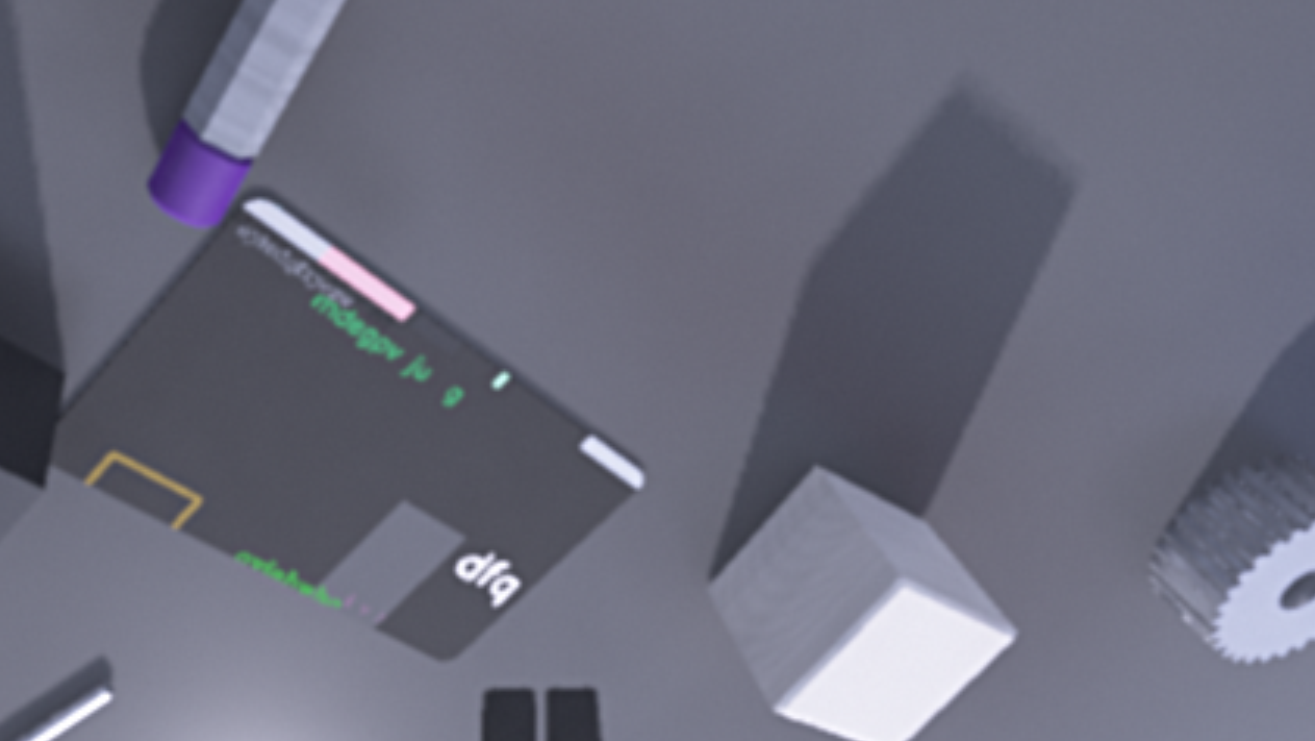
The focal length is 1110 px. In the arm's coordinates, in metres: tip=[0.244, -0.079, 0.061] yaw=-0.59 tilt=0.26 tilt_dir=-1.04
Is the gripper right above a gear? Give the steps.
Gear: at (1263, 548)
Going straight down, the gripper lands at: (434, 395)
Offset right in the picture ≈ 0.165 m
Offset up in the picture ≈ -0.054 m
Picture right, in the arm's axes = (cos(yaw), sin(yaw)) = (cos(-0.59), sin(-0.59)) = (0.831, -0.556)
Picture up, in the arm's axes = (-sin(yaw), cos(yaw)) = (0.556, 0.831)
Move = offset right × picture right + offset up × picture up = 0.165 × (0.831, -0.556) + (-0.054) × (0.556, 0.831) = (0.107, -0.137) m
Goal = tip + move = (0.244, -0.079) + (0.107, -0.137) = (0.351, -0.216) m
Length of the move = √(0.107² + (-0.137)²) = 0.174 m
Lined up (within 0.02 m)? 0.174 ≥ 0.02, so no
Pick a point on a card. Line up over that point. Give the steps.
Card: at (338, 439)
Going straight down, the gripper lands at: (434, 395)
Offset right in the picture ≈ -0.016 m
Offset up in the picture ≈ -0.006 m
Picture right, in the arm's axes = (cos(yaw), sin(yaw)) = (cos(-0.59), sin(-0.59)) = (0.831, -0.556)
Picture up, in the arm's axes = (-sin(yaw), cos(yaw)) = (0.556, 0.831)
Move = offset right × picture right + offset up × picture up = -0.016 × (0.831, -0.556) + (-0.006) × (0.556, 0.831) = (-0.017, 0.004) m
Goal = tip + move = (0.244, -0.079) + (-0.017, 0.004) = (0.227, -0.075) m
Length of the move = √((-0.017)² + 0.004²) = 0.017 m
Lined up before the move (within 0.02 m)? 0.017 < 0.02, so yes
